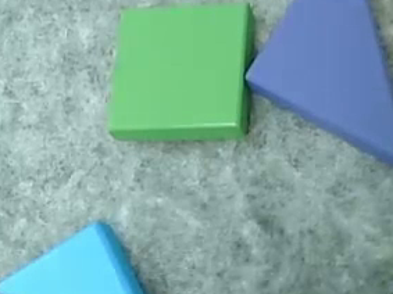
I'm wondering whether the green square @ (x=181, y=70) is less wide than 70 mm. Answer yes or no. Yes
Find the distance between the green square @ (x=181, y=70) and the camera. (in mm) 174 mm
please estimate depth for the dark blue triangle @ (x=335, y=53)
(in mm) 166 mm
